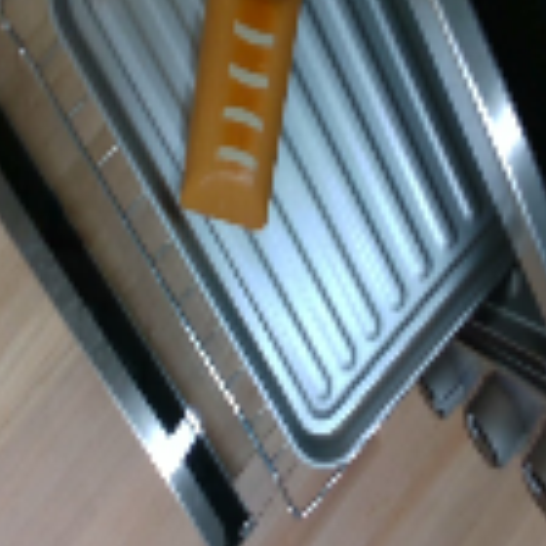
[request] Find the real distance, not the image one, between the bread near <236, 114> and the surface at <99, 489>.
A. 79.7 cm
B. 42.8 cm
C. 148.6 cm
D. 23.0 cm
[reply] D.
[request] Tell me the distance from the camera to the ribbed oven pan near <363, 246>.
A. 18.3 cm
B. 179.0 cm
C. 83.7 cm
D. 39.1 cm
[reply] D.
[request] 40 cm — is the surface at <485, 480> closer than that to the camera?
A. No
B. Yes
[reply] A.
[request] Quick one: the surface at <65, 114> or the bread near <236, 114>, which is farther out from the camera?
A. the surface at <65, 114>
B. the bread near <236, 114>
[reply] A.
